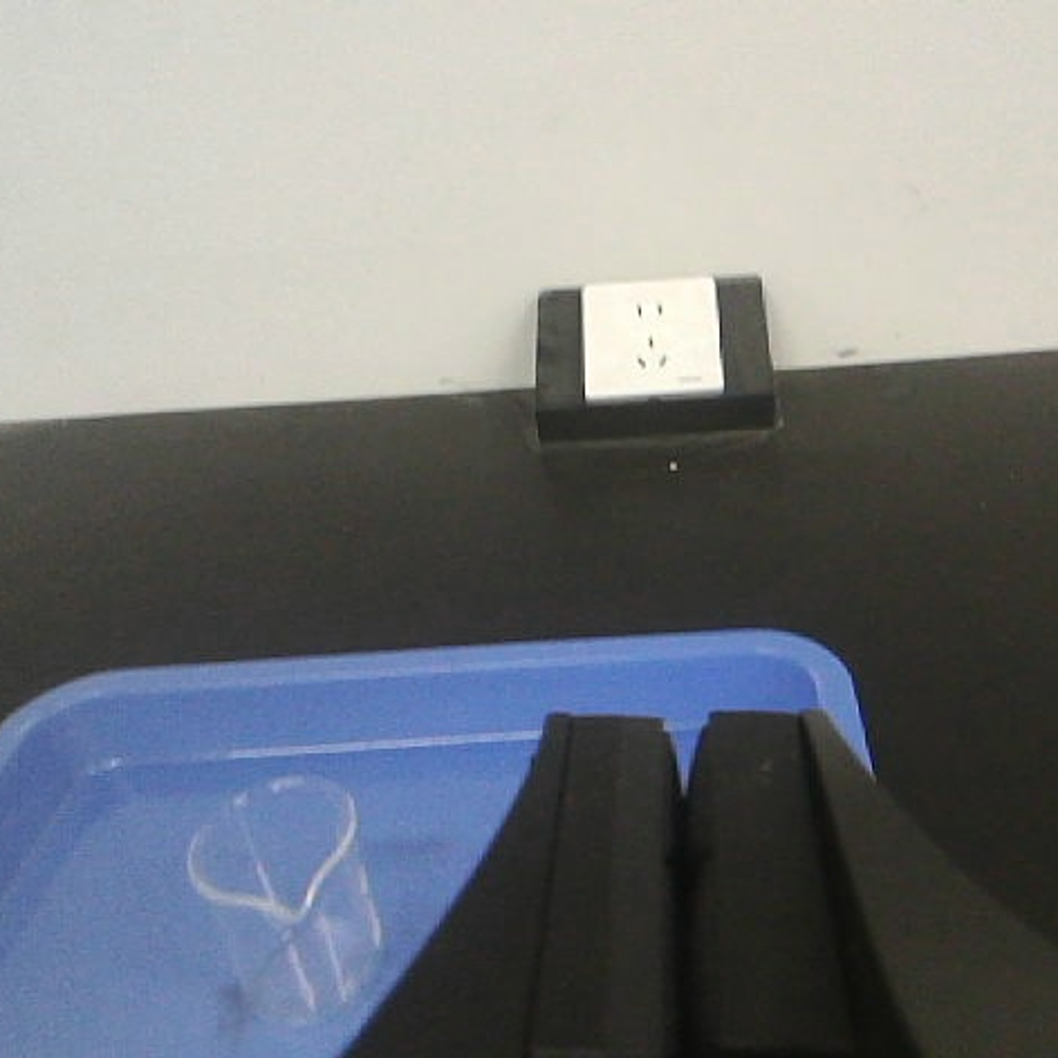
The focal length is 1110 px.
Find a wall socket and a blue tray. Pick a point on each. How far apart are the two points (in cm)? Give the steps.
Wall socket: pixel (651, 330), depth ≈ 70.8 cm
Blue tray: pixel (97, 969), depth ≈ 37.8 cm
Difference in the image plane ≈ 32.1 cm
Depth difference = 70.8 − 37.8 = 33.0 cm
Total distance = √(difference in the image plane² + depth difference²) = √(32.1² + 33.0²) = 46.0 cm
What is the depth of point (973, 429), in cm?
67.4
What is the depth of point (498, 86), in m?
0.678
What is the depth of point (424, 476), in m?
0.670
